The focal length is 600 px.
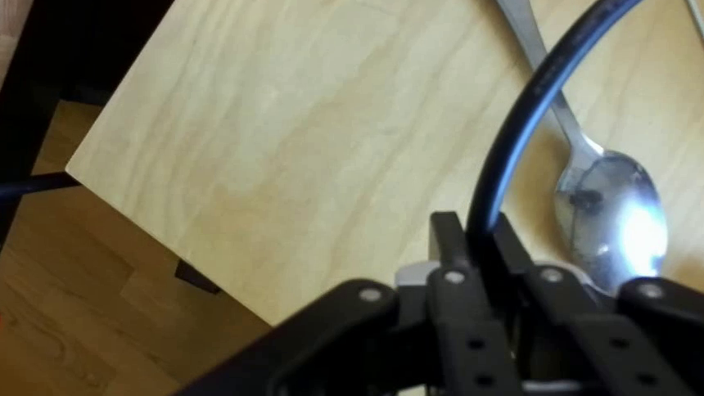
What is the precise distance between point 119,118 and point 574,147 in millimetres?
200

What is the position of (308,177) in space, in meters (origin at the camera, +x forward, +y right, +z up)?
(0.265, -0.019, 0.009)

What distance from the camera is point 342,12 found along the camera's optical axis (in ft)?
0.846

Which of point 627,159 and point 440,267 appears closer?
point 440,267

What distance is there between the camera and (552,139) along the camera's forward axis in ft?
0.821

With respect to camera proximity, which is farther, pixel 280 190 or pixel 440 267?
pixel 280 190

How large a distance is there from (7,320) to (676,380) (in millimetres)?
1273

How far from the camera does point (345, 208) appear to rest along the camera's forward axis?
264 millimetres

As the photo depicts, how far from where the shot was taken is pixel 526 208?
254 mm

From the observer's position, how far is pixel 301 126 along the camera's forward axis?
0.866 feet

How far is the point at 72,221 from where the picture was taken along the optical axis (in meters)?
1.105

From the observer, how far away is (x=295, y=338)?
0.107 metres

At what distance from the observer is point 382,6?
255mm

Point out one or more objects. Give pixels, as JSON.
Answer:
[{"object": "black cable", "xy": [531, 101]}]

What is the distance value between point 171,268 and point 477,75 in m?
0.933

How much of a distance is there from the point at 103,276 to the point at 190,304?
170 mm

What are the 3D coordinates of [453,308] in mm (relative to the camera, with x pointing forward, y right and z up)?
(116, 20, -21)
